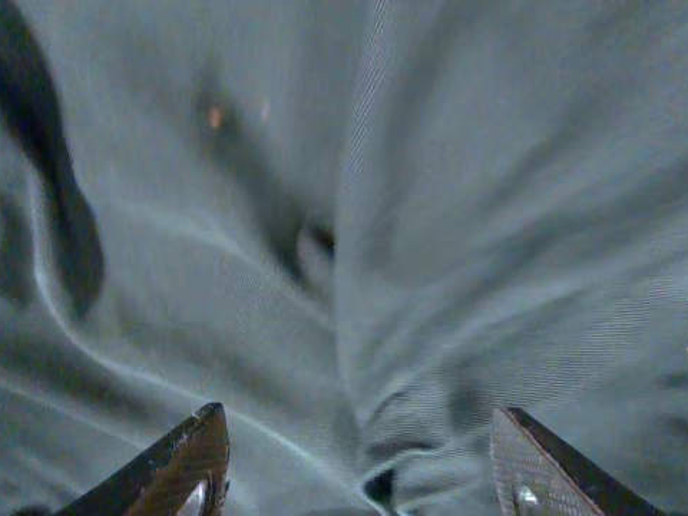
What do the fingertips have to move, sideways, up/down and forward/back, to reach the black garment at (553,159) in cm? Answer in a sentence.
That's 5.9 centimetres to the right, 3.8 centimetres up and 7.7 centimetres forward.
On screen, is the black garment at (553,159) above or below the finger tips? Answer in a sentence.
The black garment at (553,159) appears above the finger tips in the picture.
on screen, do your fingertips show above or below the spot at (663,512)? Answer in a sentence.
In the 2D image, the fingertips are above the spot at (663,512).
